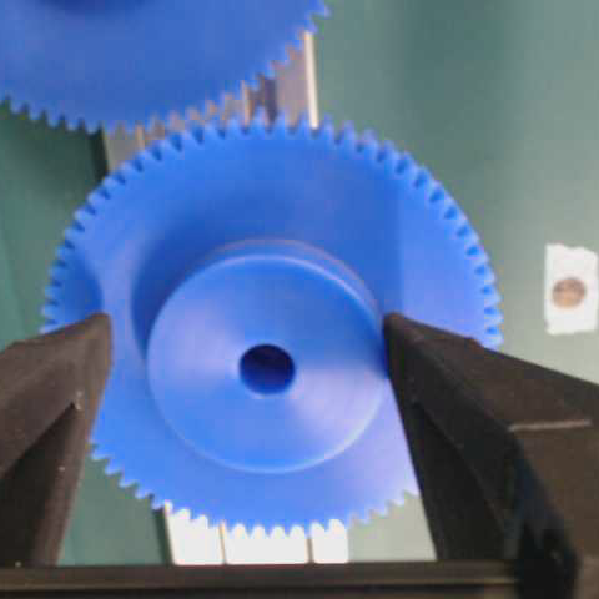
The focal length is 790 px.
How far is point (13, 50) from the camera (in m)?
0.20
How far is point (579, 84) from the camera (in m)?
0.25
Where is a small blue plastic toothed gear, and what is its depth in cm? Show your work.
Pixel: (247, 255)
Edge pixels: (75, 215), (391, 391)
Span in the image = √((391 - 75)² + (391 - 215)²) = 362 px
Physical span ≈ 6.9 cm
Depth = focal length · physical span / span in the image = 790 · 6.9 / 362 = 15.1 cm
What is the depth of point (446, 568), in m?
0.09
